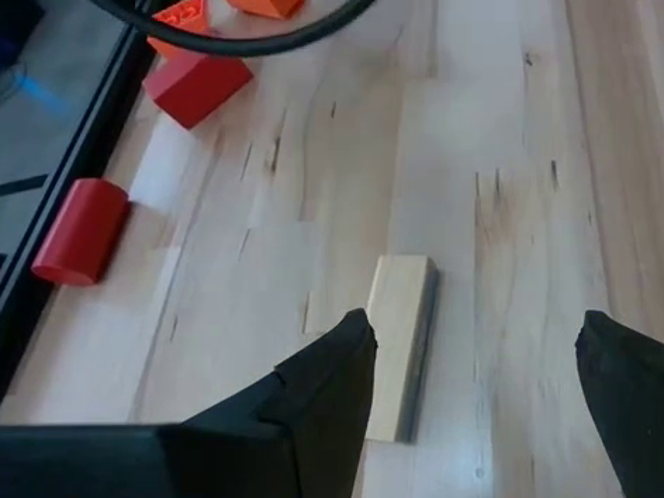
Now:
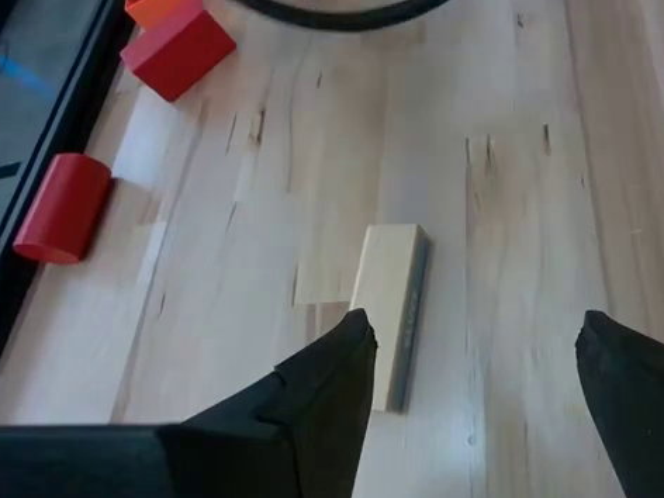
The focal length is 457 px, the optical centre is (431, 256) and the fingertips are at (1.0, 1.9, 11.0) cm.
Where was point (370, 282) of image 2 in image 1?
[381, 311]
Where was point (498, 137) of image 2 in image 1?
[507, 171]
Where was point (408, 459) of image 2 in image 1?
[416, 490]
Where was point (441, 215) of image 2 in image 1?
[450, 247]
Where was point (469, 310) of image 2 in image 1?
[477, 340]
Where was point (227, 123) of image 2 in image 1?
[242, 150]
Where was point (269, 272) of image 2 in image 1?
[281, 298]
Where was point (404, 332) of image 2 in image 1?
[413, 363]
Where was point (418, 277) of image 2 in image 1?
[428, 308]
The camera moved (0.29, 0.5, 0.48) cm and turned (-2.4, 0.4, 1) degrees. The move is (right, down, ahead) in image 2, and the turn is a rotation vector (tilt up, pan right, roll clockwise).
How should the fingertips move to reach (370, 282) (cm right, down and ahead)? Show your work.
In image 1: (381, 311)
Lens distortion: small
Without the rotation = (381, 311) rotated by (2.4, -0.4, -1) degrees = (379, 293)
Disparity in y = 293 - 282 = 11 px
Pixels from centre = 293 - 256 = 37 px
Depth = (focal length * move down - pixels from centre * move ahead) / disparity = (457 * 0.5 - 37 * 0.48) / 11 = (228.5 - 17.76) / 11 = 210.74 / 11 = 19.2 cm
Right of the camera = (x - centre x) * depth / focal length = (370 - 431) * 19.2 / 457 = -2.6 cm
Down from the camera = (y - centre y) * depth / focal length = (282 - 256) * 19.2 / 457 = 1.1 cm
From the fingertips = (right, down, depth) - fingertips = (-2.6, 1.1, 19.2) - (1.0, 1.9, 11.0) = (-3.6, -0.8, 8.2) cm
Would closing now pinch that exact spot? no
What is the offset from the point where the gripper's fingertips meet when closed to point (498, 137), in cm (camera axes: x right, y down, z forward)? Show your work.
In image 1: (507, 171)
Lens distortion: small
Without the rotation = (507, 171) rotated by (2.4, -0.4, -1) degrees = (503, 150)
Disparity in y = 150 - 137 = 13 px
Pixels from centre = 150 - 256 = -106 px
Depth = (focal length * move down - pixels from centre * move ahead) / disparity = (457 * 0.5 - (-106) * 0.48) / 13 = (228.5 - (-50.88)) / 13 = 279.38 / 13 = 21.5 cm
Right of the camera = (x - centre x) * depth / focal length = (498 - 431) * 21.5 / 457 = 3.2 cm
Down from the camera = (y - centre y) * depth / focal length = (137 - 256) * 21.5 / 457 = -5.6 cm
From the fingertips = (right, down, depth) - fingertips = (3.2, -5.6, 21.5) - (1.0, 1.9, 11.0) = (2.2, -7.5, 10.5) cm
Would closing now pinch that exact spot? no
